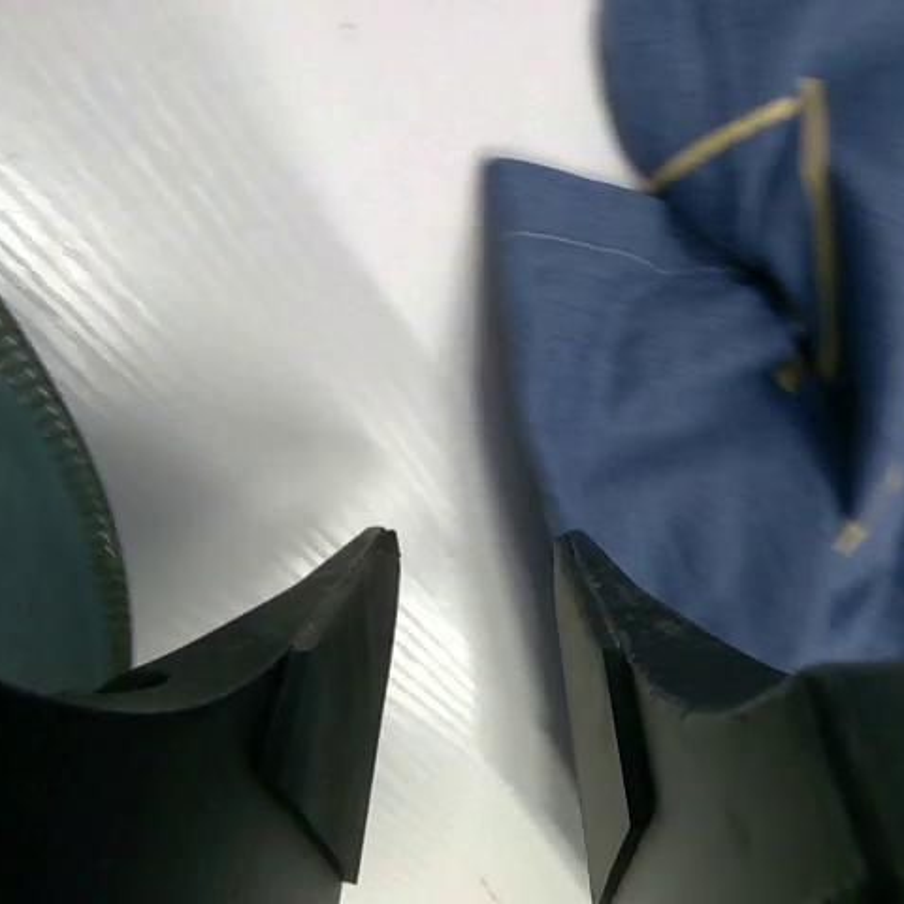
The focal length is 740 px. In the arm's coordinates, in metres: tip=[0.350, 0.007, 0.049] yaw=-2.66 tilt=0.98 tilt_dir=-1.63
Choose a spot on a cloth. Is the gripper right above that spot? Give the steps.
Cloth: at (807, 375)
Where the gripper would land: (386, 518)
Gap right in the picture ≈ 0.120 m
Gap up in the picture ≈ 0.034 m
Picture right, in the arm's axes = (cos(yaw), sin(yaw)) = (cos(-2.66), sin(-2.66)) = (-0.886, -0.463)
Picture up, in the arm's axes = (-sin(yaw), cos(yaw)) = (0.463, -0.886)
Move = gap right * picture right + gap up * picture up = 0.120 * (-0.886, -0.463) + 0.034 * (0.463, -0.886) = (-0.091, -0.086) m
New position = tip + move = (0.350, 0.007) + (-0.091, -0.086) = (0.259, -0.079) m
Distance to move = sqrt((-0.091)^2 + (-0.086)^2) = 0.125 m
Lined up (within 0.02 m)? 0.125 >= 0.02, so no
